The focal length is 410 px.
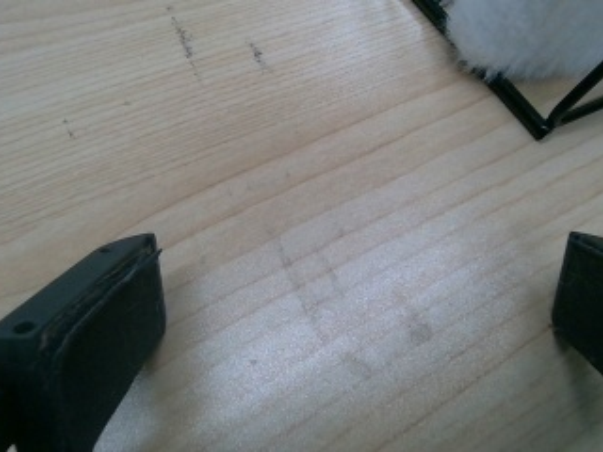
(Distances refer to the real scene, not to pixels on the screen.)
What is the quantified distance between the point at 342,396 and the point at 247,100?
0.301 ft

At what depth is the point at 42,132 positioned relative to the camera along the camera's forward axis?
0.425ft

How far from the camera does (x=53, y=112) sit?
0.437ft

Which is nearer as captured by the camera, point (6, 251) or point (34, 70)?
point (6, 251)

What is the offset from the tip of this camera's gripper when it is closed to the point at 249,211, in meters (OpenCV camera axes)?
(-0.027, -0.011, 0.001)

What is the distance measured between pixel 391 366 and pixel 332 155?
0.061 m

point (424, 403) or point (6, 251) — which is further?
point (6, 251)

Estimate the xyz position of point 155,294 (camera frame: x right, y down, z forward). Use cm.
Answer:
(-3.0, 1.4, 8.4)

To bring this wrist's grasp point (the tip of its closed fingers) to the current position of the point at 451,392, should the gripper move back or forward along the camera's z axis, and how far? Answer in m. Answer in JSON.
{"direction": "back", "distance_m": 0.022}

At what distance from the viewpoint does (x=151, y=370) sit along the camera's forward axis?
3.81 inches

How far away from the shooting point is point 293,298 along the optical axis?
0.337 feet

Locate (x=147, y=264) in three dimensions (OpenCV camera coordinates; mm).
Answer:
(-30, 8, 81)

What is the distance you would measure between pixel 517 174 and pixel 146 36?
13.2 centimetres

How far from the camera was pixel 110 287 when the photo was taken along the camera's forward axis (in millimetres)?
71

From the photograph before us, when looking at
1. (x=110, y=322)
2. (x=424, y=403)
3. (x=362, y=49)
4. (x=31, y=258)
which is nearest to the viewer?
(x=110, y=322)

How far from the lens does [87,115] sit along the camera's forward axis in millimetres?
132

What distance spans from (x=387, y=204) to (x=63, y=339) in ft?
0.269

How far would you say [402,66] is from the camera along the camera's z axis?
0.135 metres

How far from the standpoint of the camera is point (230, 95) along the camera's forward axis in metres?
0.133

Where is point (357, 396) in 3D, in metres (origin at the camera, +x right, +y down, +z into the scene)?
(0.013, 0.039, 0.092)

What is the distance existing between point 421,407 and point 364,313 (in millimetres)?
24

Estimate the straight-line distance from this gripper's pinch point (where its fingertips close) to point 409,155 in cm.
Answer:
3.5

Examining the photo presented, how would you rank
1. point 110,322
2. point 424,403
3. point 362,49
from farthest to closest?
point 362,49
point 424,403
point 110,322

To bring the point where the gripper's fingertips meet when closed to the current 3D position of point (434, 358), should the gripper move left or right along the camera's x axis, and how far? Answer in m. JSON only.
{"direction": "right", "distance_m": 0.018}

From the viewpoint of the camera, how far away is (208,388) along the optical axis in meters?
0.095

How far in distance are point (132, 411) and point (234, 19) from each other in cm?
13.0

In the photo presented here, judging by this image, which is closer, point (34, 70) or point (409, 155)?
point (409, 155)
